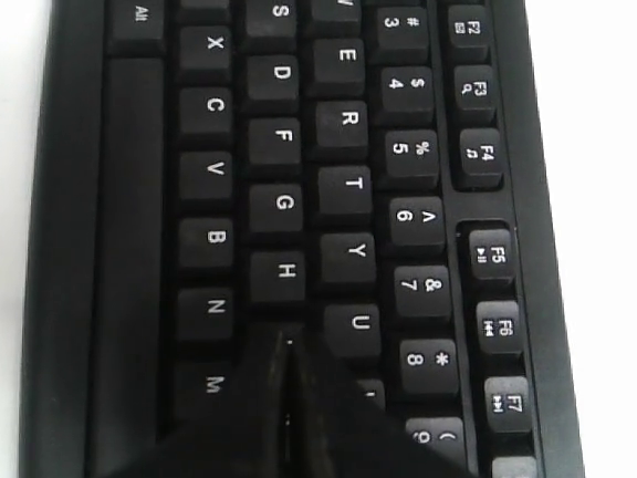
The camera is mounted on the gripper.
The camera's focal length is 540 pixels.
straight-line distance the key located at 206,309 to the keyboard located at 319,165 = 5 centimeters.
the keyboard depth (from camera) = 15 centimeters.
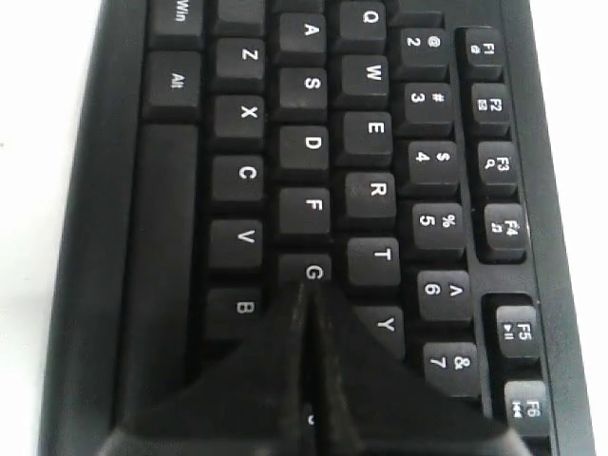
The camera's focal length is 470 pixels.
straight-line distance the key located at 172,76 to the keyboard located at 271,144 = 4 centimeters.
the keyboard depth (from camera) = 14 centimeters.
